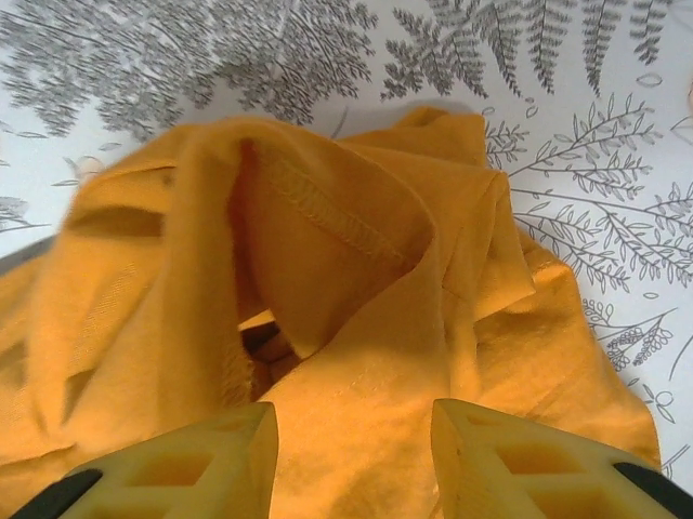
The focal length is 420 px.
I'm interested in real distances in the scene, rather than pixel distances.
1. I'd like to know the distance between the spot at pixel column 107, row 341 and the spot at pixel column 403, row 463. Reply in plain English.
Best guess: 0.094m.
2. How much farther than the spot at pixel column 99, row 467 is the spot at pixel column 135, row 129 from the camera? Reply in plain English.
Just about 0.099m.
3. how far apart the spot at pixel column 168, row 148 and the spot at pixel column 99, row 467
Reply in plain English.
Straight line: 0.086m.
4. distance from camera to the spot at pixel column 403, row 463? Reply in plain English.
0.128m, roughly.
5. At what distance from the camera does the spot at pixel column 168, row 148 appear? Reply in plain English.
0.121m, roughly.
